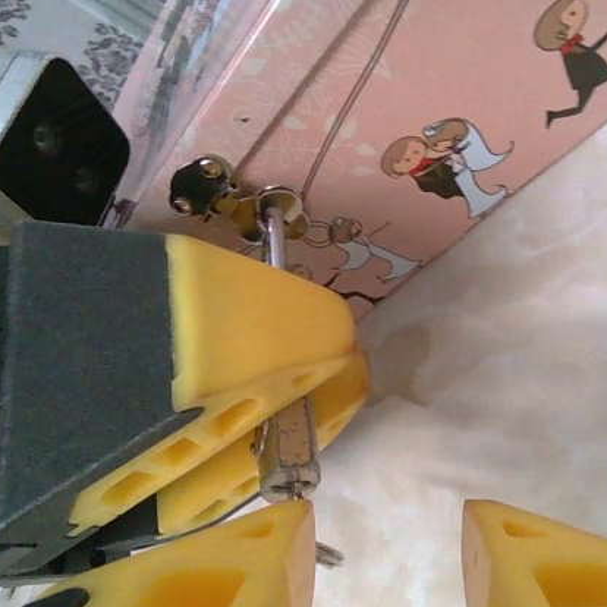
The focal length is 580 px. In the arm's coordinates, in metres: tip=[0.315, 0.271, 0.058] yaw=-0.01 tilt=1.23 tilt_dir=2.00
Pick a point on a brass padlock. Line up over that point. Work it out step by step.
Brass padlock: pixel (288, 446)
Where the gripper would land: (567, 559)
Gap right in the picture ≈ -0.024 m
Gap up in the picture ≈ 0.019 m
Picture right, in the arm's axes = (cos(yaw), sin(yaw)) = (cos(-0.01), sin(-0.01)) = (1.000, -0.010)
Picture up, in the arm's axes = (-sin(yaw), cos(yaw)) = (0.010, 1.000)
Move = gap right · picture right + gap up · picture up = -0.024 · (1.000, -0.010) + 0.019 · (0.010, 1.000) = (-0.024, 0.019) m
Target = tip + move = (0.315, 0.271) + (-0.024, 0.019) = (0.291, 0.290) m
Distance to move = √((-0.024)² + 0.019²) = 0.031 m
Lined up before the move (within 0.02 m)? 0.031 ≥ 0.02, so no
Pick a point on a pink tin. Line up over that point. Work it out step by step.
Pink tin: pixel (505, 71)
Where the gripper would land: (567, 559)
Gap right in the picture ≈ 0.030 m, after correcting for the viewing angle (in raw pixels, the point is left of the landing spot)
Gap up in the picture ≈ 0.097 m
Picture right, in the arm's axes = (cos(yaw), sin(yaw)) = (cos(-0.01), sin(-0.01)) = (1.000, -0.010)
Picture up, in the arm's axes = (-sin(yaw), cos(yaw)) = (0.010, 1.000)
Move = gap right · picture right + gap up · picture up = 0.030 · (1.000, -0.010) + 0.097 · (0.010, 1.000) = (0.031, 0.097) m
Target = tip + move = (0.315, 0.271) + (0.031, 0.097) = (0.346, 0.368) m
Distance to move = √(0.031² + 0.097²) = 0.102 m
Lined up before the move (within 0.02 m)? 0.102 ≥ 0.02, so no
